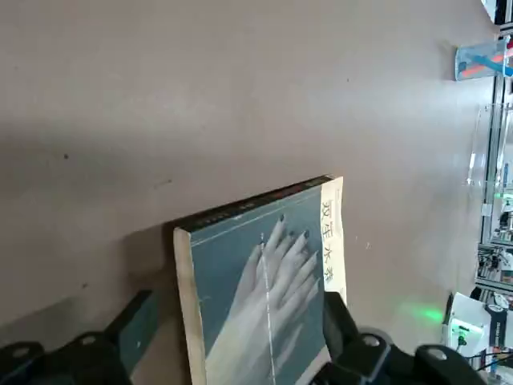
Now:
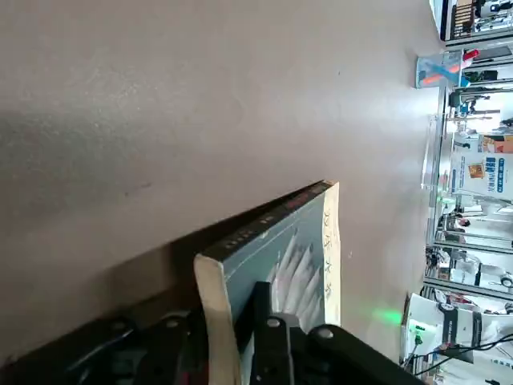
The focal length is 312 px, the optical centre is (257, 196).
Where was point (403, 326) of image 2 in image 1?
[445, 325]
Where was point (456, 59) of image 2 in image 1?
[500, 48]
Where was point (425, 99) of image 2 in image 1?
[471, 91]
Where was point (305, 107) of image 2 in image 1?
[311, 116]
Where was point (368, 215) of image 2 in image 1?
[391, 210]
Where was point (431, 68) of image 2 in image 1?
[472, 59]
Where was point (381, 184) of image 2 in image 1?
[408, 181]
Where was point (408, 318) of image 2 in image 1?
[450, 318]
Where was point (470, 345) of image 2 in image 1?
out of view
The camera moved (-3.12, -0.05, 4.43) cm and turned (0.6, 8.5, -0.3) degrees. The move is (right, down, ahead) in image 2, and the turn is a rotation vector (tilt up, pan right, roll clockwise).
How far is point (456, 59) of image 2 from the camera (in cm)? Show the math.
Same point in image 1: (500, 48)
Lens distortion: small
With the camera's turn undone = (500, 48) rotated by (-0.6, -8.5, 0.3) degrees = (433, 67)
Parallax in x = 433 − 456 = -23 px
Pixels from centre = 433 − 257 = 176 px
Depth = (focal length × move right − pixels from centre × move ahead) ÷ parallax = (312 × (-3.12) − 176 × 4.43) ÷ (-23) = (-973.44 − 779.68) ÷ (-23) = -1753.12 ÷ (-23) = 76.2 cm
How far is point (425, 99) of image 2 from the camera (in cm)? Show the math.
Same point in image 1: (471, 91)
Lens distortion: small
With the camera's turn undone = (471, 91) rotated by (-0.6, -8.5, 0.3) degrees = (409, 104)
Parallax in x = 409 − 425 = -16 px
Pixels from centre = 409 − 257 = 152 px
Depth = (focal length × move right − pixels from centre × move ahead) ÷ parallax = (312 × (-3.12) − 152 × 4.43) ÷ (-16) = (-973.44 − 673.36) ÷ (-16) = -1646.8 ÷ (-16) = 102.9 cm
